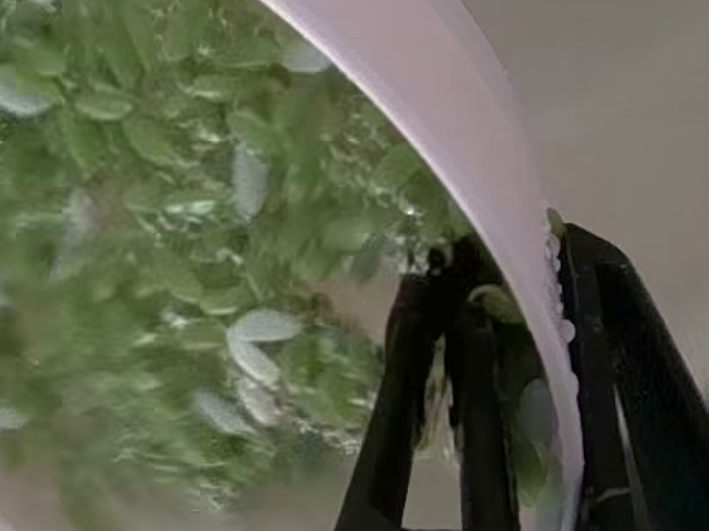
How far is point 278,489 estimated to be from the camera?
17.5 cm

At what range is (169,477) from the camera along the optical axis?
183mm

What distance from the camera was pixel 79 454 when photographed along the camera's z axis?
0.618ft

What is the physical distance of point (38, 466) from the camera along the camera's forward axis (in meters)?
0.19

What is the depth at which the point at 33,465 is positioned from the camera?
0.19m
